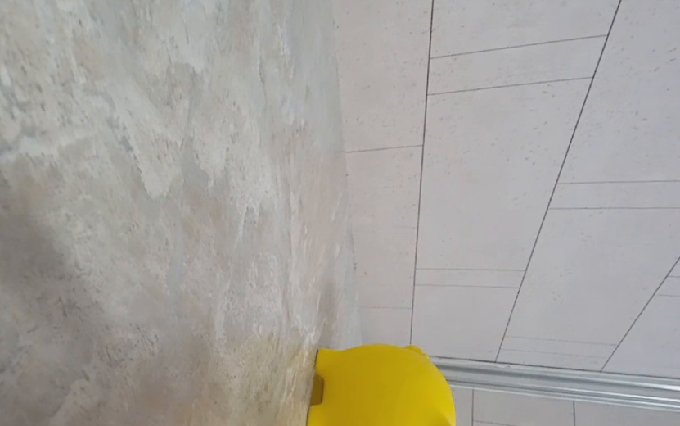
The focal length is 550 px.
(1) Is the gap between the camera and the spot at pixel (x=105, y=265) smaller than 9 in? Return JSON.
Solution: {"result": true}
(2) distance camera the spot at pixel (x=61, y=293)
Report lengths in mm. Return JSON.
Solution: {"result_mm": 100}
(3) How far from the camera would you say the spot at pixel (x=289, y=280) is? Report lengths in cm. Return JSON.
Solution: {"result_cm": 31.4}
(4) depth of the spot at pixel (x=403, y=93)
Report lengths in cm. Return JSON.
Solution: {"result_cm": 54.5}
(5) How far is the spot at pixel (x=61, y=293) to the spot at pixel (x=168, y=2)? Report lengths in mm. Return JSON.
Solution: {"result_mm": 86}
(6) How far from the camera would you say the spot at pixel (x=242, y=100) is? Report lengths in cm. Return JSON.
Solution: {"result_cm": 22.1}
